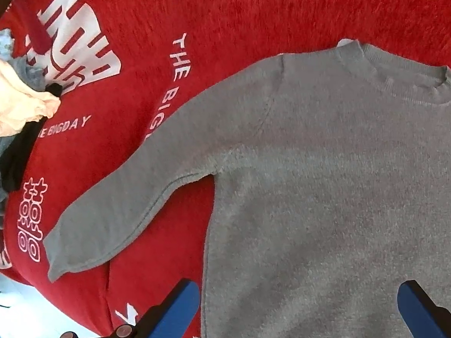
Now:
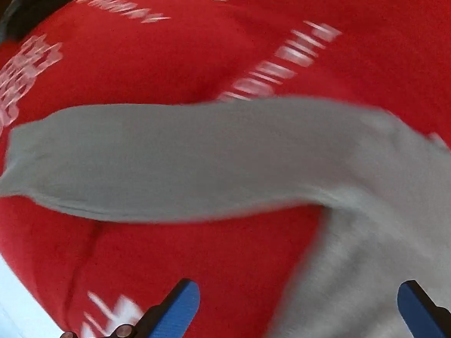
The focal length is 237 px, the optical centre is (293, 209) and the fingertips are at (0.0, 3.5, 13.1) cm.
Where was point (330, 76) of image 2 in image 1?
[204, 68]
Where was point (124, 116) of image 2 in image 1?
[93, 194]
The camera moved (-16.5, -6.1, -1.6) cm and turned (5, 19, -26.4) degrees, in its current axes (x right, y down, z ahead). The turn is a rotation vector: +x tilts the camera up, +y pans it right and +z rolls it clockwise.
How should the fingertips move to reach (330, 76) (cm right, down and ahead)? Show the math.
In image 1: (204, 68)
Lens distortion: large, but it mostly cancels out here
Without the rotation = (204, 68) rotated by (-5, -19, 26.4) degrees = (191, 32)
Shift in x = 191 - 330 = -139 px
Pixels from centre = 191 - 293 = -102 px
Depth = (focal length * move right - pixels from centre * move ahead) / shift = (237 * (-16.5) - (-102) * (-1.6)) / (-139) = (-3910.5 - 163.2) / (-139) = -4073.7 / (-139) = 29.3 cm
Right of the camera ≈ 5.3 cm
Down from the camera ≈ -18.6 cm
Offset = (right, down, depth) - fingertips = (5.3, -18.6, 29.3) - (0.0, 3.5, 13.1) = (5.3, -22.1, 16.2) cm
Between the fingers? no
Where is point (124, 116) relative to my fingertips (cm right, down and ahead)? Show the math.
In image 1: (93, 194)
Lens distortion: too large to triangulate
Depth ≈ 17.9 cm
Right of the camera ≈ -16.9 cm
Down from the camera ≈ -9.3 cm
Offset = (right, down, depth) - fingertips = (-16.9, -9.3, 17.9) - (0.0, 3.5, 13.1) = (-16.9, -12.8, 4.8) cm
Between the fingers? no
